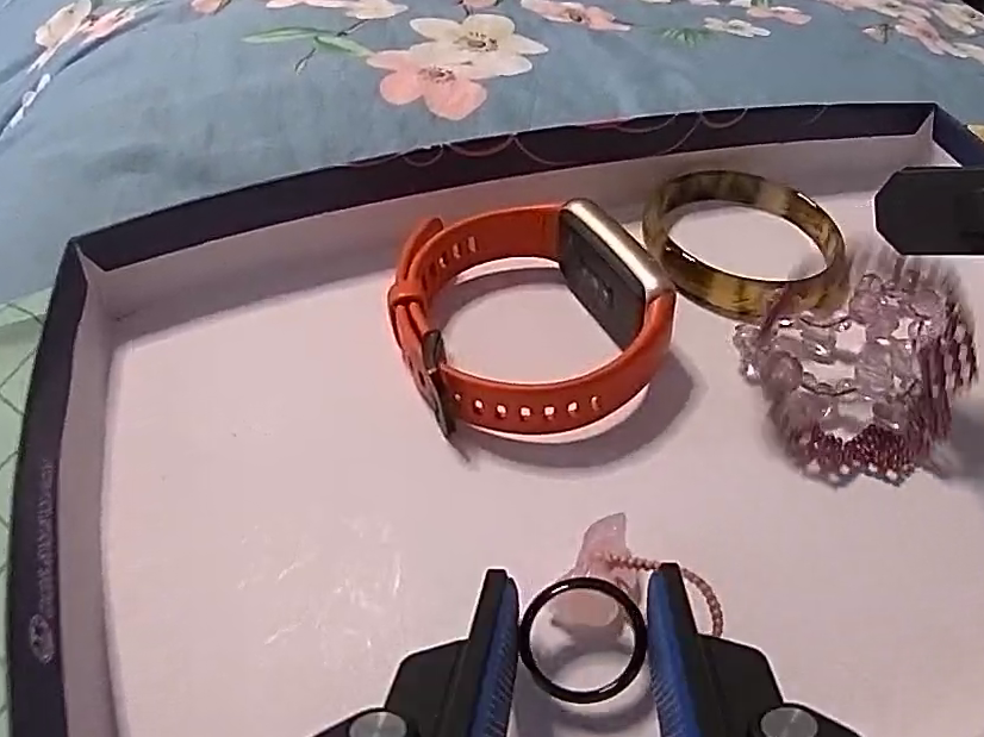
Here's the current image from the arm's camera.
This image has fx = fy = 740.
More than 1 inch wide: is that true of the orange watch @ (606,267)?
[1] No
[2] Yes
[2]

